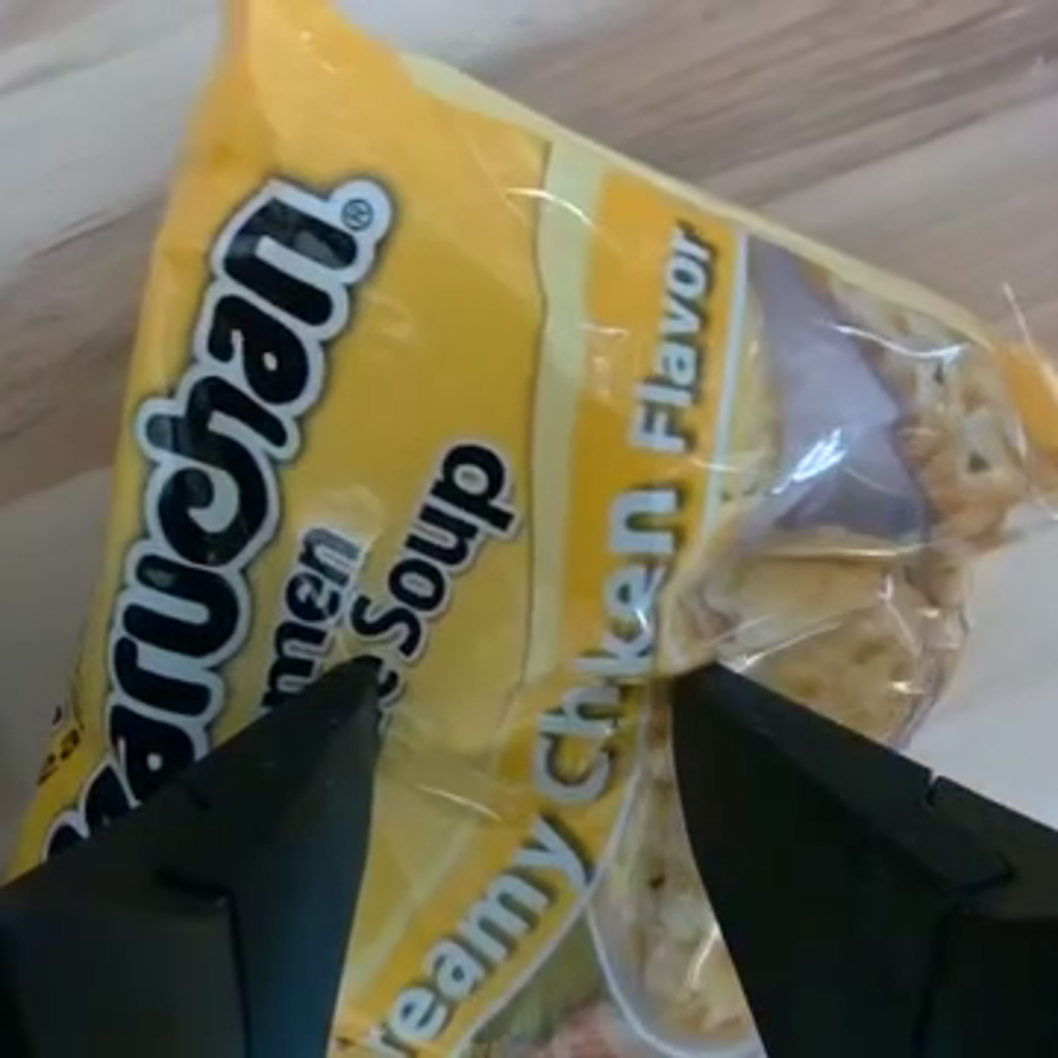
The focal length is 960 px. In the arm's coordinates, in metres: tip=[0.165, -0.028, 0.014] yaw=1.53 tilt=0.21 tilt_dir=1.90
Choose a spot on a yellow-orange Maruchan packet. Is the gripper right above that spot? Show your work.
Yellow-orange Maruchan packet: pixel (571, 445)
Where the gripper would land: (514, 703)
Error right in the picture ~ 0.005 m
Error up in the picture ~ 0.030 m
Picture right, in the arm's axes = (cos(yaw), sin(yaw)) = (cos(1.53), sin(1.53)) = (0.041, 0.999)
Picture up, in the arm's axes = (-sin(yaw), cos(yaw)) = (-0.999, 0.041)
Move = error right * picture right + error up * picture up = 0.005 * (0.041, 0.999) + 0.030 * (-0.999, 0.041) = (-0.030, 0.006) m
Target = tip + move = (0.165, -0.028) + (-0.030, 0.006) = (0.135, -0.022) m
Length of the move = sqrt((-0.030)**2 + 0.006**2) = 0.031 m
Lined up (within 0.02 m)? 0.031 >= 0.02, so no
